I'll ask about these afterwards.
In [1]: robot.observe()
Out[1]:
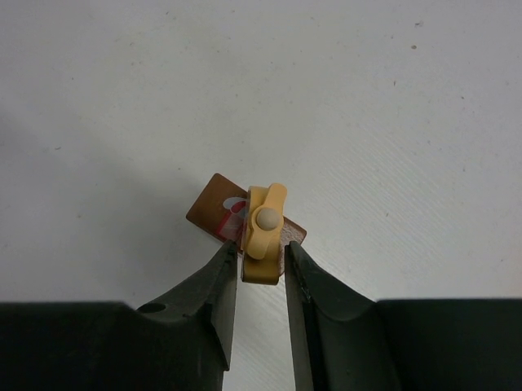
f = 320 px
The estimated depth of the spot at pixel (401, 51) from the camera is 31.4 centimetres.
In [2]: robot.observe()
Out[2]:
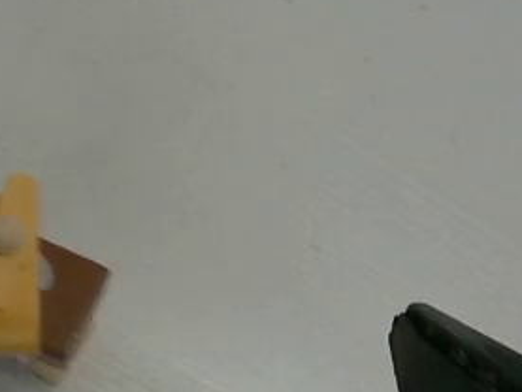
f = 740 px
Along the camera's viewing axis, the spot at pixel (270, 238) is 33.3 centimetres out.
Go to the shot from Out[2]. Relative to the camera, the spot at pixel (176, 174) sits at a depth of 33.2 centimetres.
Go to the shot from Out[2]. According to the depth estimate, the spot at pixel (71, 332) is 20.1 centimetres from the camera.
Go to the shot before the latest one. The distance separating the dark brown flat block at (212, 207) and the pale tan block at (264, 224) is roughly 4.3 centimetres.
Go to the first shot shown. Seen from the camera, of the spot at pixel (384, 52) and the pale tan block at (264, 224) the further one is the spot at pixel (384, 52).
